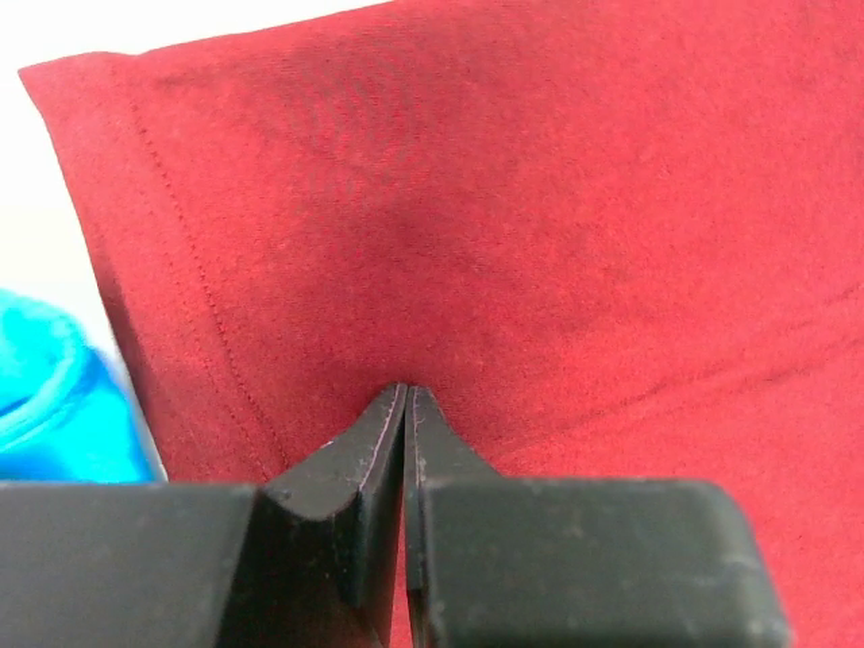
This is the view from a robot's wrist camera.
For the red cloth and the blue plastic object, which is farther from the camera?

the red cloth

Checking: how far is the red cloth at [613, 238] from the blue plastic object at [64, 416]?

~6 inches

